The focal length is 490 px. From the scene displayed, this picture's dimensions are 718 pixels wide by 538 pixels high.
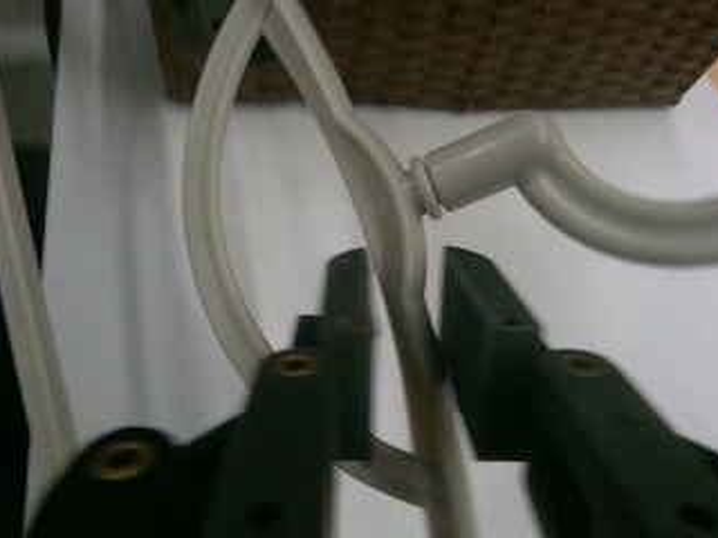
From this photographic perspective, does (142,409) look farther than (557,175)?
Yes

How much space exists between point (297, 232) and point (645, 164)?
25.5 centimetres

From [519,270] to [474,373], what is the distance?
222 mm

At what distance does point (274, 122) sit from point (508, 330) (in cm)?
25.9

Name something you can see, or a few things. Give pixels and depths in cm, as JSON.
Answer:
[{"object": "bar", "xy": [404, 281], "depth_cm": 9.1}]

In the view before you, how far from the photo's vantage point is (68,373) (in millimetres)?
215

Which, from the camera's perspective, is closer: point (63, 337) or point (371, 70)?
point (63, 337)

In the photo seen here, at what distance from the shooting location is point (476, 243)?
287 mm

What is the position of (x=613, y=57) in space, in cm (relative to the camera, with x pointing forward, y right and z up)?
(31.6, 16.7, 13.9)

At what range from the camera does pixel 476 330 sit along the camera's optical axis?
0.250 feet

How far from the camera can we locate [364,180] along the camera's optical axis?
9.4cm

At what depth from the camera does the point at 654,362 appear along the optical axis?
0.897ft

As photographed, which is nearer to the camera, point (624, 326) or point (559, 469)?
point (559, 469)

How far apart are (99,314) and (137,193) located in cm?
7.0

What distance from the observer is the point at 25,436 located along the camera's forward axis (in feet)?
0.681

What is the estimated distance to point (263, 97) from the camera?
0.297 metres

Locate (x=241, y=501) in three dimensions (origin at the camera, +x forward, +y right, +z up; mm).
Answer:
(47, -11, -22)

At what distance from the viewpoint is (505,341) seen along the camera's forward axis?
72 mm
